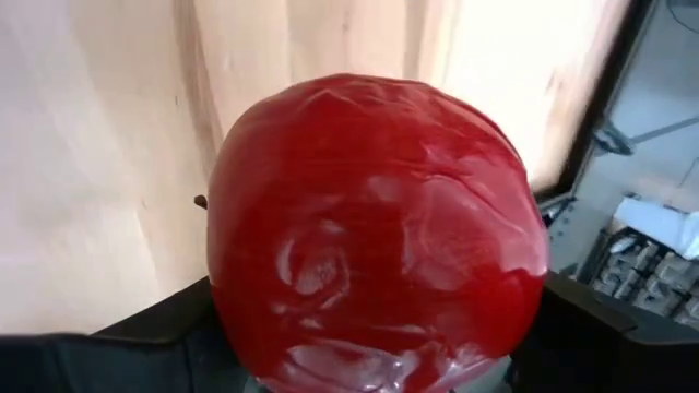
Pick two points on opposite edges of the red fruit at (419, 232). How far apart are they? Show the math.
Physical span ≈ 6.9 cm
Edges: (209, 234), (544, 231)
Apparent span = sqrt((544 - 209)^2 + (234 - 231)^2) = 335 px
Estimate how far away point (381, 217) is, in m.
0.061
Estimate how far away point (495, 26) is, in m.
0.261
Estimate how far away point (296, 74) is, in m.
0.198
